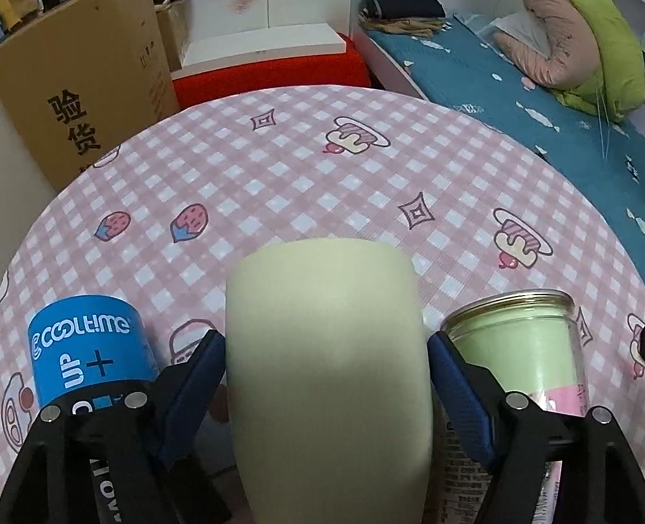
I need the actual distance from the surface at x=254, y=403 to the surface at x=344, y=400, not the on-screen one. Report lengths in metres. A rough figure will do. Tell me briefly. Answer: Close to 0.03 m.
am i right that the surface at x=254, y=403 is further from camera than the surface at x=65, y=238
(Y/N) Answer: N
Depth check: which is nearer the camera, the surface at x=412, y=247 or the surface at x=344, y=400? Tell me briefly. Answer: The surface at x=344, y=400 is in front.
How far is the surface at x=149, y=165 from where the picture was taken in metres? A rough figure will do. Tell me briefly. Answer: The depth is 0.23 m.
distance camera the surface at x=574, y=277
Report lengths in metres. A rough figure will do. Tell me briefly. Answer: It's 0.18 m away.
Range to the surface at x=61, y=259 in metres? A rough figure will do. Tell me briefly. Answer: It's roughly 0.19 m from the lens.
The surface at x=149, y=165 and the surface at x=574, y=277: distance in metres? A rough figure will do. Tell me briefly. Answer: They're about 0.34 m apart.
